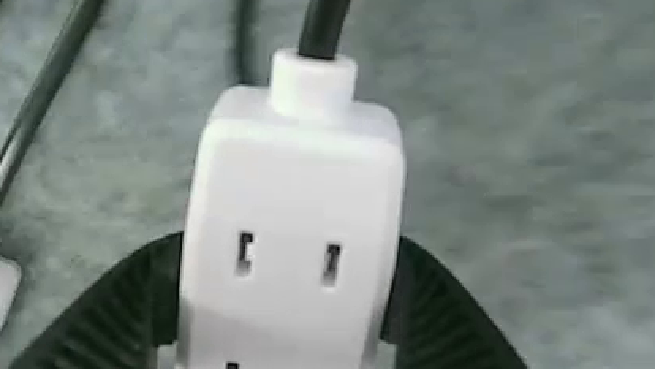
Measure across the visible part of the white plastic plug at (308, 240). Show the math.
Actual size ≈ 3.4 cm
Endpoints: (187, 224), (394, 253)
Apparent size = √((394 - 187)² + (253 - 224)²) = 209 px
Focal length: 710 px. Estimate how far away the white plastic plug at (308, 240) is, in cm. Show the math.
Distance = focal length · actual size / apparent size = 710 · 3.4 / 209 = 11.6 cm
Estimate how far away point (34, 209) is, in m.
0.186
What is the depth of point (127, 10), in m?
0.169
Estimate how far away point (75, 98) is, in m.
0.176
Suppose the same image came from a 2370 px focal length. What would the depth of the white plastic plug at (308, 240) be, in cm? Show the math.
Distance = focal length · actual size / apparent size = 2370 · 3.4 / 209 = 38.6 cm
